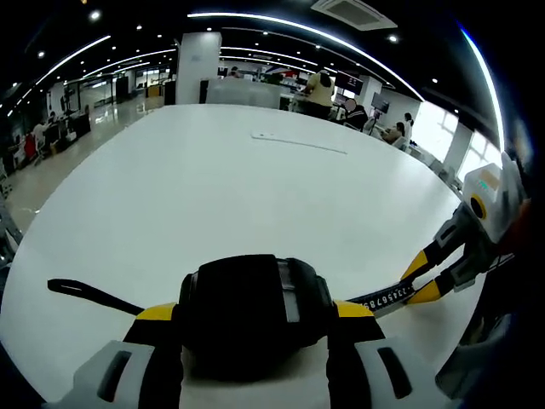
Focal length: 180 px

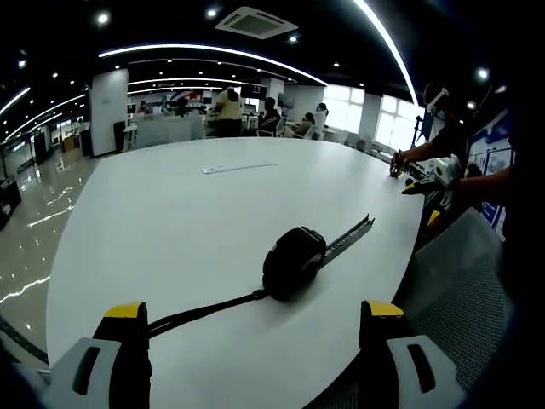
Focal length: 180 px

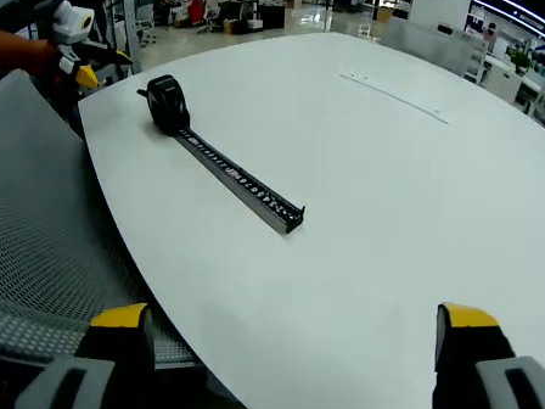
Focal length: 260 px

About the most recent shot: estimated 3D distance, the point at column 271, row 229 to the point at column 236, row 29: 4.785 metres
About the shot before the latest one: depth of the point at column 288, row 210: 0.400 metres
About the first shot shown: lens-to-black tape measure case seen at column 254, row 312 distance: 0.071 metres
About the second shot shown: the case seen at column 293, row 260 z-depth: 0.197 metres
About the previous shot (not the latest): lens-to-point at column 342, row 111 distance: 5.104 metres
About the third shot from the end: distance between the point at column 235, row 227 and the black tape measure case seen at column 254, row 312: 0.135 metres
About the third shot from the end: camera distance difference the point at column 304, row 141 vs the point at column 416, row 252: 0.250 metres
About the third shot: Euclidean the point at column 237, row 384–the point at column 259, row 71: 0.628 metres
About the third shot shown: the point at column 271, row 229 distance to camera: 0.265 metres
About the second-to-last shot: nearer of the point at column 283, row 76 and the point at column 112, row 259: The point at column 112, row 259
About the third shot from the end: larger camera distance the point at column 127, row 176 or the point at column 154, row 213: The point at column 127, row 176
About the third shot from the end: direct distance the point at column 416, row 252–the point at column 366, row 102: 6.755 metres
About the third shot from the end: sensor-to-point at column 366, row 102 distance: 4.542 metres
